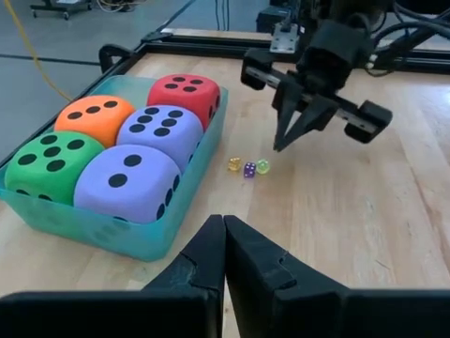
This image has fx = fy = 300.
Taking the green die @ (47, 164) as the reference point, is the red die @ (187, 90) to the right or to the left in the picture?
right
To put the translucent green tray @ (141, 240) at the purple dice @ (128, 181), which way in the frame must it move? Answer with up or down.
up
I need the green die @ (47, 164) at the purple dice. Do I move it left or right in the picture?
right
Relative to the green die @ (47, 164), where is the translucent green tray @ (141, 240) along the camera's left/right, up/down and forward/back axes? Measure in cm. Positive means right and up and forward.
[9.1, -6.7, -1.8]
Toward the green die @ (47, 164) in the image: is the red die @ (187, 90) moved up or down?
down
